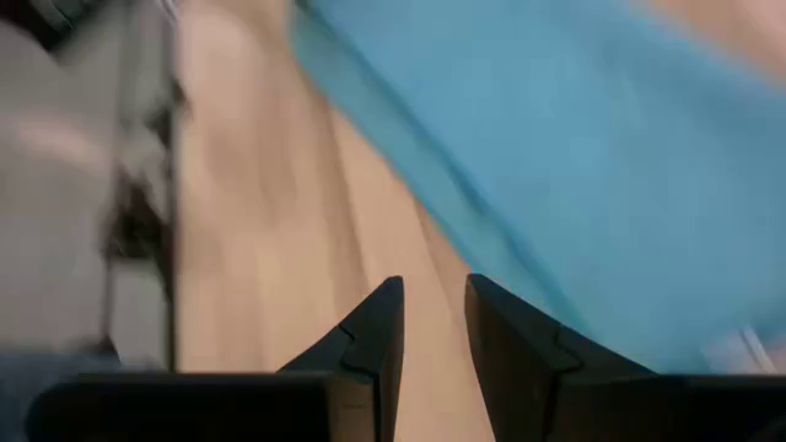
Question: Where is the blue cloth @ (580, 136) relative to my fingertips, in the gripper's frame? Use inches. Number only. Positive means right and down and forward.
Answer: [+3.5, -0.9, +4.8]

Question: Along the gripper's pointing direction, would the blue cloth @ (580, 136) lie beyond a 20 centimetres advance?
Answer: Nope

